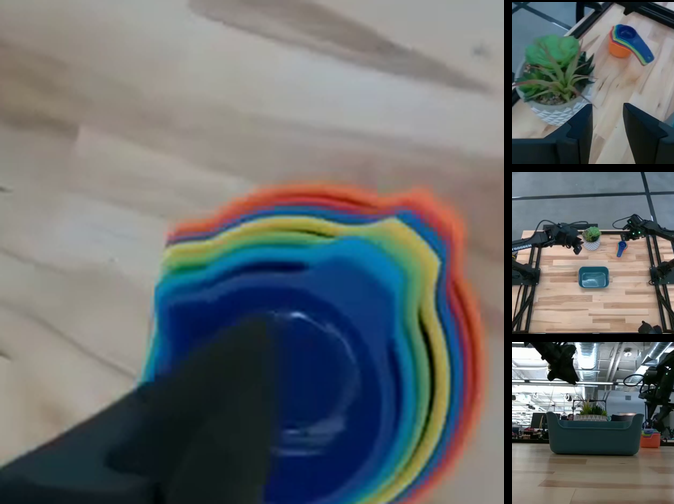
Does the camera see point <219, 374> at a greater distance than the cups seen at <310, 359>?

no

What is the direct line distance between point <90, 69> and the cups seen at <310, 359>?

15.1cm

need distance point <294, 294> to point <363, 496>

4.9cm

Which of these is closer to the viewer: point <294, 294> or point <67, 457>?

point <67, 457>

Estimate depth: point <76, 136>.

25.4cm

